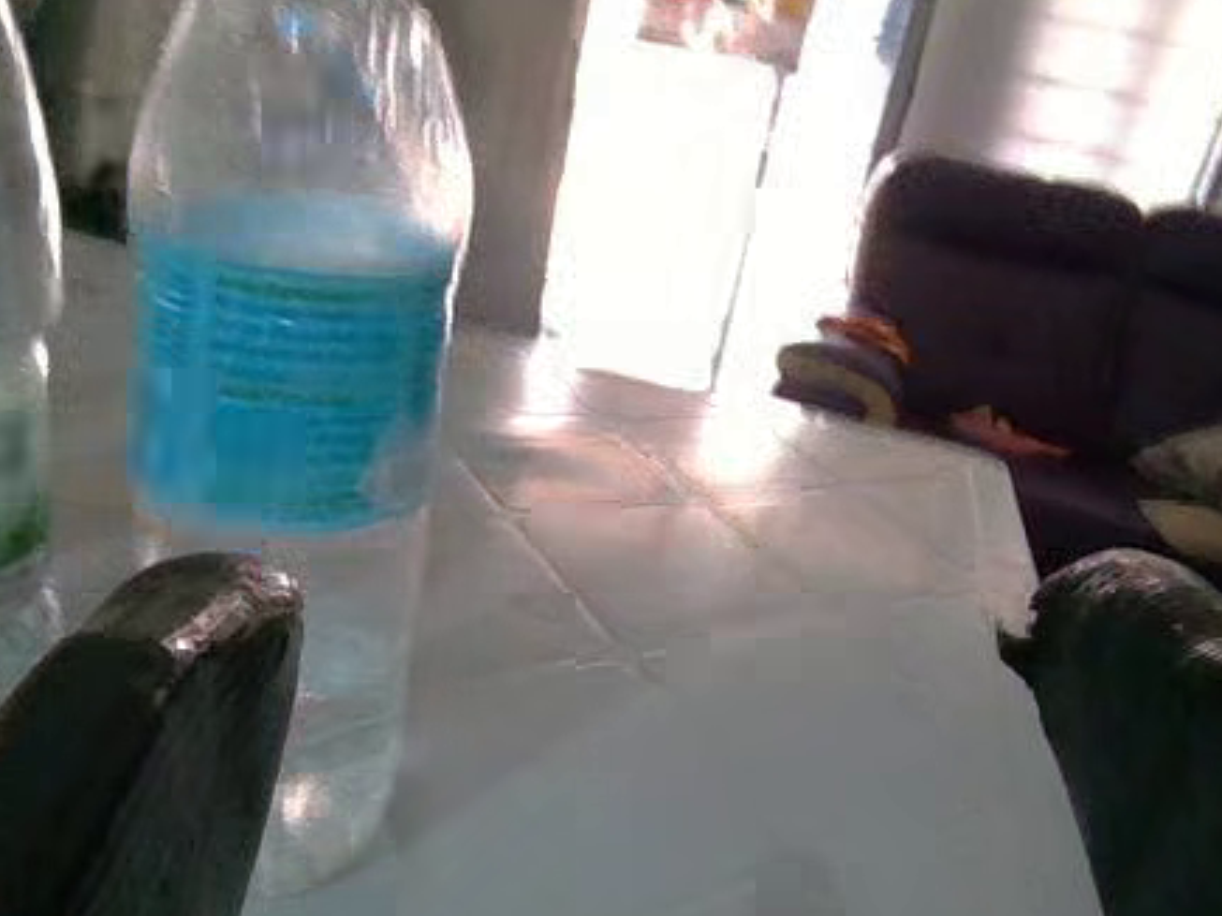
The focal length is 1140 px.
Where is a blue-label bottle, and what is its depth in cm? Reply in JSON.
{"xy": [299, 380], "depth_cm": 18.9}
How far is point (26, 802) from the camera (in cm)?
6.1
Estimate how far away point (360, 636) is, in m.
0.217
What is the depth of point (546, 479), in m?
0.537
